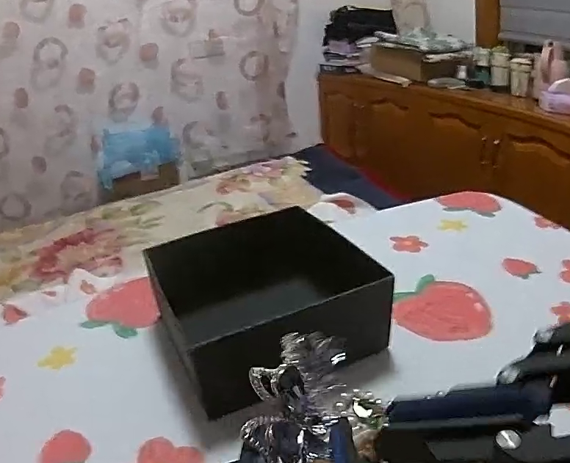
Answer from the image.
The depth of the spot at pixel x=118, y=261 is 1.05 meters.
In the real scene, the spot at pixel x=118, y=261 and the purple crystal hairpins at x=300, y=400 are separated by 1.02 meters, point to point.
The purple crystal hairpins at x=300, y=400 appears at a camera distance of 0.12 meters.
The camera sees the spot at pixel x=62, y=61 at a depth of 1.75 meters.
